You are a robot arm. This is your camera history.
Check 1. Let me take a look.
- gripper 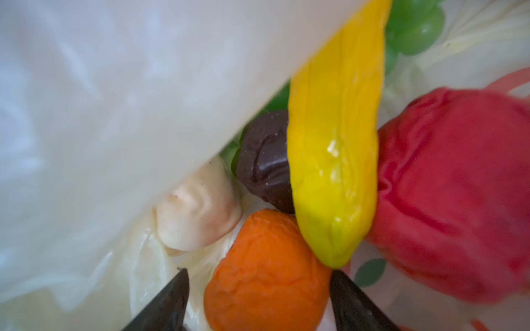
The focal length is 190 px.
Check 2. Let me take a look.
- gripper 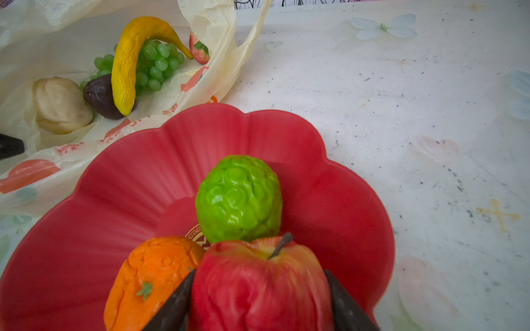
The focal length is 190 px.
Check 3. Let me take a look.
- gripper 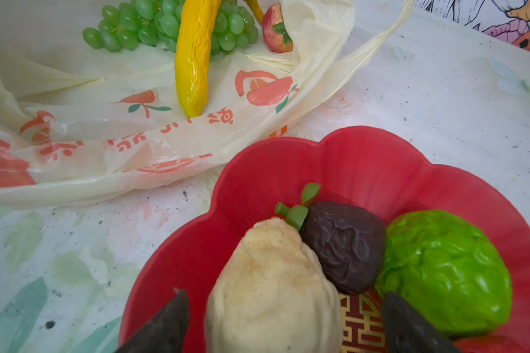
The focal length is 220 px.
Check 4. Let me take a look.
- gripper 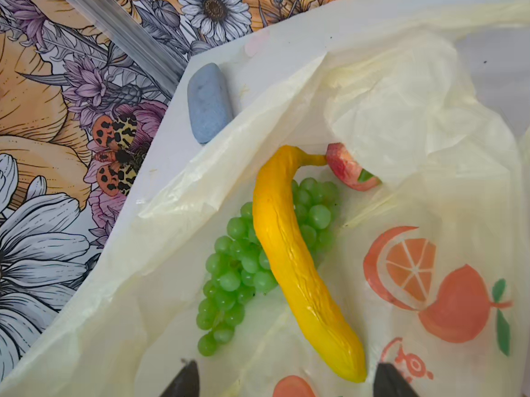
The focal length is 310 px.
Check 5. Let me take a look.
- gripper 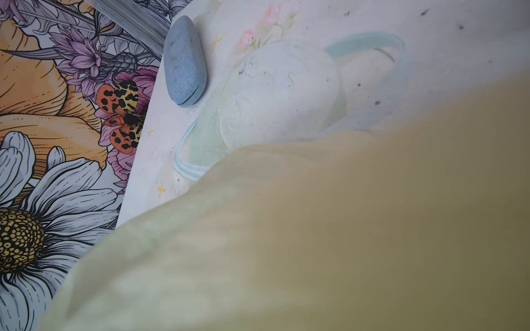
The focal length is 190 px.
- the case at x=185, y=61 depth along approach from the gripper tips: 8.6 inches
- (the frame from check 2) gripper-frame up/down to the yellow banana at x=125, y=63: Up 4.0 inches
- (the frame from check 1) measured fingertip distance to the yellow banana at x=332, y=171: 2.6 inches
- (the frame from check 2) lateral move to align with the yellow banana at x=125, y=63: Left 7.3 inches
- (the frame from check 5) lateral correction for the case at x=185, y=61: Left
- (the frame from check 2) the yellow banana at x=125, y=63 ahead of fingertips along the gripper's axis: 9.5 inches
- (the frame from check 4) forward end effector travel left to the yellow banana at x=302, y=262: 4.5 inches
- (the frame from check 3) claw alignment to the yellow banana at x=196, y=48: Left 3.1 inches, then up 3.9 inches
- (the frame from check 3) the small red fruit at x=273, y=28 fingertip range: 10.6 inches
